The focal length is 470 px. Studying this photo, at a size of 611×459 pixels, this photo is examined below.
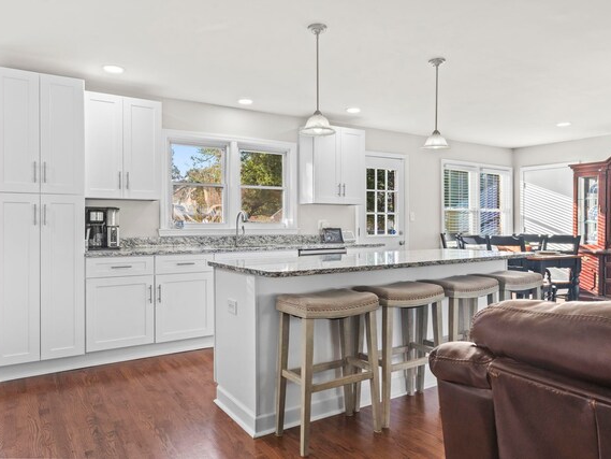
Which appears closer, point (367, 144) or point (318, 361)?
point (318, 361)

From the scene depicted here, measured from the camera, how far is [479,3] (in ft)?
8.87

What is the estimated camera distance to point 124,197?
4205mm

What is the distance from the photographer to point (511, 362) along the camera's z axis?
1.12 m

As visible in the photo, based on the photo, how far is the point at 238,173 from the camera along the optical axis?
5.13 metres

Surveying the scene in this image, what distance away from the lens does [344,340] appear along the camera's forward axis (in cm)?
276

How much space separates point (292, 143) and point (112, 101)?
2033 millimetres

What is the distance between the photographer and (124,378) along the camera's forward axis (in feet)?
11.4

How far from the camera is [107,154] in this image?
4.11 m

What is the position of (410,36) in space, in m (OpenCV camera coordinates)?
(0.72, -1.33, 3.18)

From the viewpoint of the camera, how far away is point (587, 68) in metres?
3.79

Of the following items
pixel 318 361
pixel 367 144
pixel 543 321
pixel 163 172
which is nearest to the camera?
pixel 543 321

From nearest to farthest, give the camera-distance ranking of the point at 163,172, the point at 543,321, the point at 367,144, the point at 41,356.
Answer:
the point at 543,321
the point at 41,356
the point at 163,172
the point at 367,144

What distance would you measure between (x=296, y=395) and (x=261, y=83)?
9.14 ft

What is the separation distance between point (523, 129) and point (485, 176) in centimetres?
133

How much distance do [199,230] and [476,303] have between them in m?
2.87

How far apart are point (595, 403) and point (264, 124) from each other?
4745 mm

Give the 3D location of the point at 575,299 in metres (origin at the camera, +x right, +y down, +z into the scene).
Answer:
(2.87, 0.74, 4.91)

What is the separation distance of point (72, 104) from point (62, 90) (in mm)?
121

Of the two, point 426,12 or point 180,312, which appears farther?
point 180,312

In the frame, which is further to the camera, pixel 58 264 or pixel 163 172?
pixel 163 172

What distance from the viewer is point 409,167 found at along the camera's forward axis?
654 centimetres

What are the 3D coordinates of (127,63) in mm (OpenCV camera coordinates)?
(-1412, -1311, 3717)
